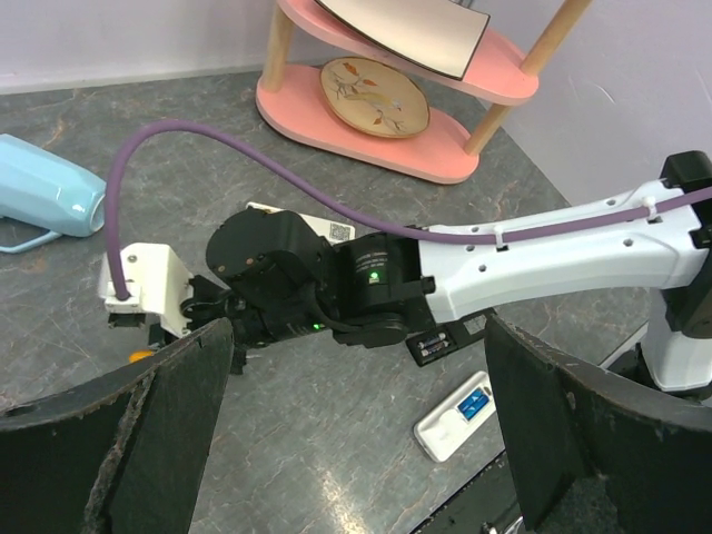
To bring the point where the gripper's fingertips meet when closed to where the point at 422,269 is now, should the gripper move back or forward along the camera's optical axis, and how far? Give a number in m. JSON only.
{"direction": "forward", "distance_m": 0.167}

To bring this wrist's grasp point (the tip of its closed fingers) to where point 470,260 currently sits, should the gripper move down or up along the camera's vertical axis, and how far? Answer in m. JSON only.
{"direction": "up", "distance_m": 0.025}

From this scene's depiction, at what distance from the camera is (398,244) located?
13.16 inches

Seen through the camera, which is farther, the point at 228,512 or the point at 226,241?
the point at 228,512

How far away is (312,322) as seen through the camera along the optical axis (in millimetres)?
332

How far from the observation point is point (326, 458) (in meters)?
0.459

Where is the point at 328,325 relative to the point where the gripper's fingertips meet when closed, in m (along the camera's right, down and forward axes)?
(-0.023, 0.023, 0.173)

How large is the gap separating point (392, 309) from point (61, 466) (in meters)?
0.263

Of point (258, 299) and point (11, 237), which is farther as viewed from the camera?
point (11, 237)

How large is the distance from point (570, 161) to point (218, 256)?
31.16 inches

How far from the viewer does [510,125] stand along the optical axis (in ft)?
3.087

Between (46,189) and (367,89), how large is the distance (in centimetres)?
51.0

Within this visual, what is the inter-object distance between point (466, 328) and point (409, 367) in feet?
0.343

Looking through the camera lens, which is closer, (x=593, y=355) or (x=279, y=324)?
(x=279, y=324)

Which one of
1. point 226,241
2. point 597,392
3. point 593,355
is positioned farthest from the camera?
point 593,355

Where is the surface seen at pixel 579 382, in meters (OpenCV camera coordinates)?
(0.044, 0.023, 0.088)

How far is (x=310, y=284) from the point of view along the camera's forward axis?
1.003 feet

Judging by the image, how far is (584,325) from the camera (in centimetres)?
69.2

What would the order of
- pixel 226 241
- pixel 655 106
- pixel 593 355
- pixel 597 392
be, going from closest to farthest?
pixel 597 392 < pixel 226 241 < pixel 593 355 < pixel 655 106

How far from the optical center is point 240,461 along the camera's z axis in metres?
0.431

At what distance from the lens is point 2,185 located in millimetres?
422

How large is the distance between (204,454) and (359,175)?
0.608m

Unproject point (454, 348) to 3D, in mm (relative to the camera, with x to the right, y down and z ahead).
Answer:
(120, 106, 571)

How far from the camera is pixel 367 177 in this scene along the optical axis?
699 mm

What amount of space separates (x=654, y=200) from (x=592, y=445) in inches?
10.31

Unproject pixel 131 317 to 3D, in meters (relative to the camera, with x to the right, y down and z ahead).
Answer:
(-0.165, 0.035, 0.309)

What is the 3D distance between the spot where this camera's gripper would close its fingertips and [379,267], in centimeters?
18.0
